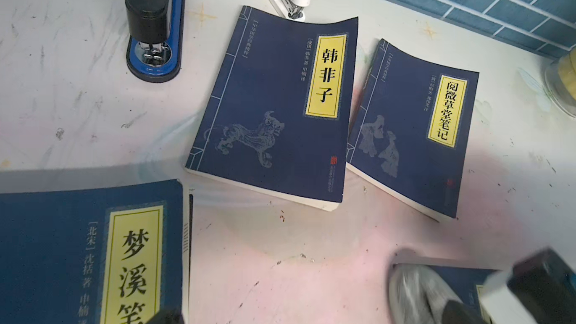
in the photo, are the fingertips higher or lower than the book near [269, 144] lower
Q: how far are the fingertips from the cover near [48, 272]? 14 centimeters
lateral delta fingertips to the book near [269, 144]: left 4 centimeters
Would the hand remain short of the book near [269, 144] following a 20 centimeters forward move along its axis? no
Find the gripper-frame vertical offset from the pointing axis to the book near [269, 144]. down 2 centimeters
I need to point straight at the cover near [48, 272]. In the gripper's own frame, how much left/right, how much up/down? left 13 centimeters and down 3 centimeters
